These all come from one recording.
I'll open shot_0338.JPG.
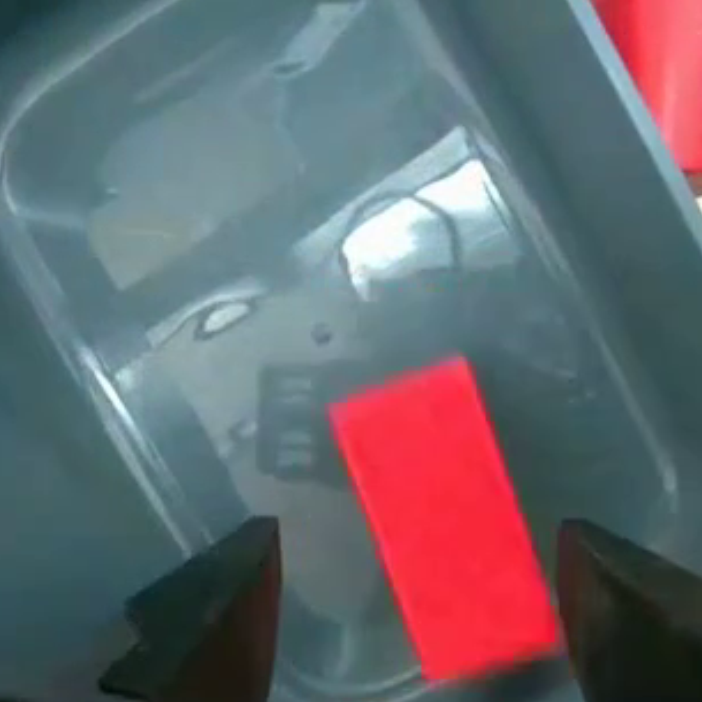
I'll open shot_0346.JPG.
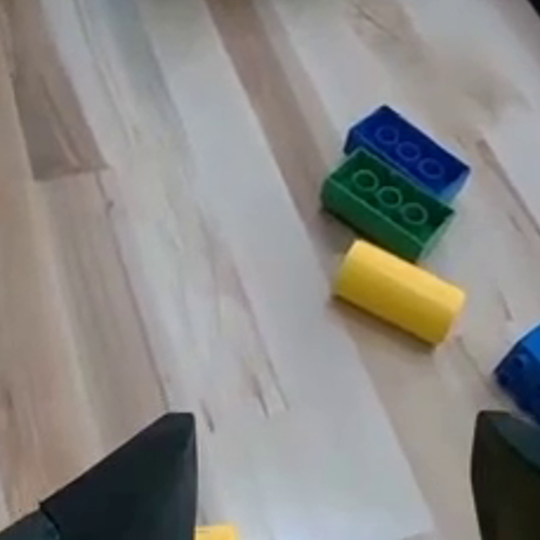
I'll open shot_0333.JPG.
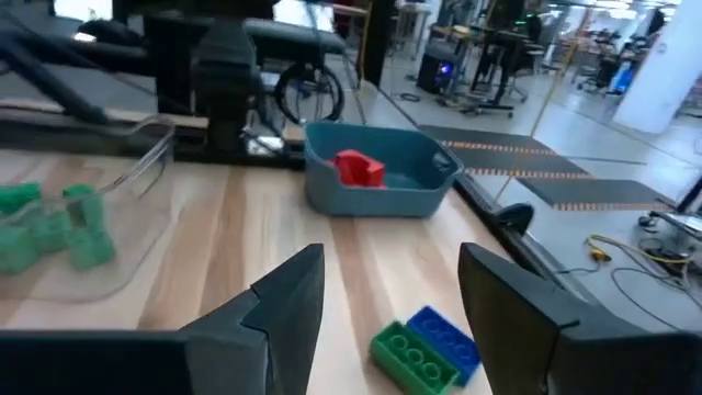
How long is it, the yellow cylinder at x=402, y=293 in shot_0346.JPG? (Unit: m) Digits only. 0.064
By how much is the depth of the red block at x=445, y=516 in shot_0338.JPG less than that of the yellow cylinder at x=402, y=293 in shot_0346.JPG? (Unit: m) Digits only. 0.222
